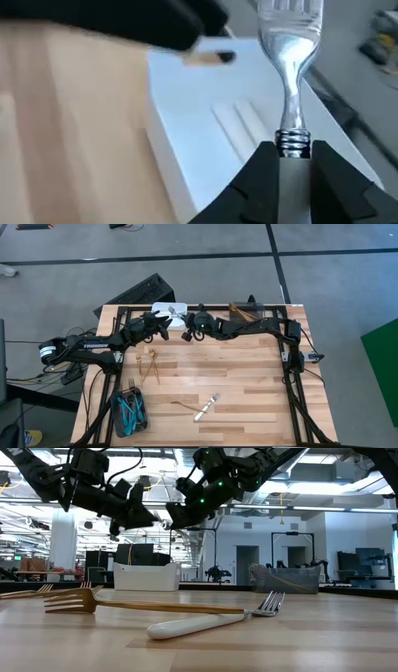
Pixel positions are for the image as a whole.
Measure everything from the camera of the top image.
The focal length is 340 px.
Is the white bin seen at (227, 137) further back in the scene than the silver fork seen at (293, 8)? yep
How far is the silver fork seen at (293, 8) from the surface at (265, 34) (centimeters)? 1.4 cm
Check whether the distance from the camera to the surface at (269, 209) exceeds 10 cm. nope
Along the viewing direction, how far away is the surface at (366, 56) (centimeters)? 234.9 cm
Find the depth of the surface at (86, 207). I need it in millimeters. 272 mm
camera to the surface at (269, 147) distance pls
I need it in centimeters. 10.0 cm
